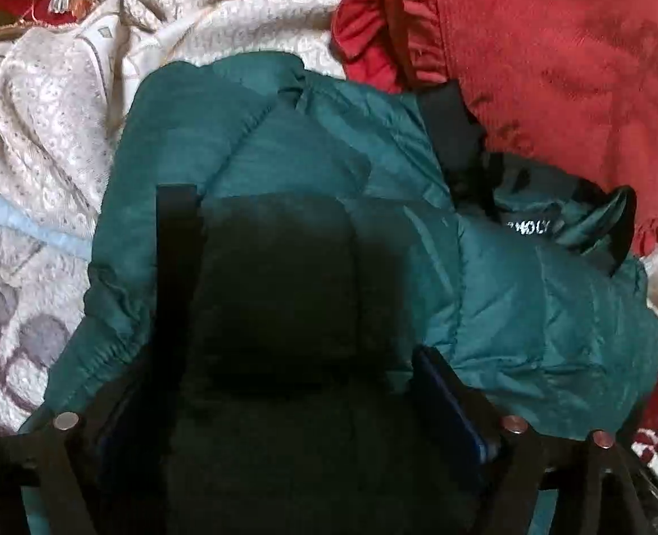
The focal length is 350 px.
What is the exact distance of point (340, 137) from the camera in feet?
0.573

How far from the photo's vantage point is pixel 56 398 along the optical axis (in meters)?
0.080

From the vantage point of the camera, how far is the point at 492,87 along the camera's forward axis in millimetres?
166

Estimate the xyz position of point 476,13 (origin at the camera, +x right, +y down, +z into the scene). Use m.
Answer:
(0.084, -0.134, 0.138)

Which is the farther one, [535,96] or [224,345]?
[535,96]

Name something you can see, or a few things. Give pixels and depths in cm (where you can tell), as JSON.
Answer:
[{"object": "teal jacket", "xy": [340, 232]}, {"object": "crumpled cream cloth", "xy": [67, 118], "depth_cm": 12.1}, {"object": "red cushion", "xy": [566, 40]}]

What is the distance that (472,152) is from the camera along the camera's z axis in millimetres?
184

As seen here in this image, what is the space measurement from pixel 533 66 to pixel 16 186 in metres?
0.275

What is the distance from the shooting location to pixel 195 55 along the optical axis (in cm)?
18.2

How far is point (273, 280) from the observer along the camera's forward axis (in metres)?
0.102

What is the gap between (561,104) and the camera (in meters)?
0.159

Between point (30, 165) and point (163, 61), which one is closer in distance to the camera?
point (30, 165)

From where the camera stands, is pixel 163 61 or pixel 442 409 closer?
pixel 442 409

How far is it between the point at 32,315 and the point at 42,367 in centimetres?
2.5

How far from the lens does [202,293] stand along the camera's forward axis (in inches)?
3.84

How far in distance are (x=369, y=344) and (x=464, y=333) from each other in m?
0.048

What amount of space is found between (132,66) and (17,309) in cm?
15.6

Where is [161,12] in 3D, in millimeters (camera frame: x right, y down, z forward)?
(-108, -175, 170)
